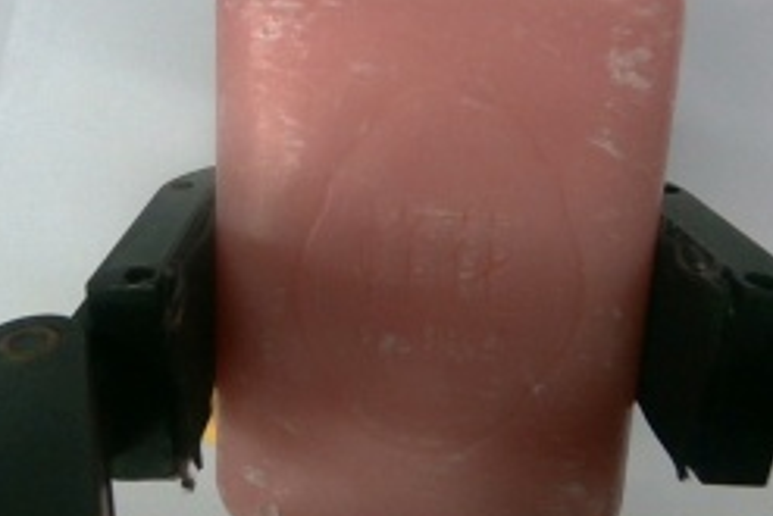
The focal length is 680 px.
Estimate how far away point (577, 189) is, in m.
0.07
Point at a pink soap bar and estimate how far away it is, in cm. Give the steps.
Location: (452, 54)
Opposite edges: (217, 229), (651, 246)
Size in the image = √((651 − 217)² + (246 − 229)²) = 434 px
True size ≈ 5.1 cm
Distance = focal length × true size / size in the image = 680 × 5.1 / 434 = 8.0 cm
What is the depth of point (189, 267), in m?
0.07
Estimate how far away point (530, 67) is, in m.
0.07
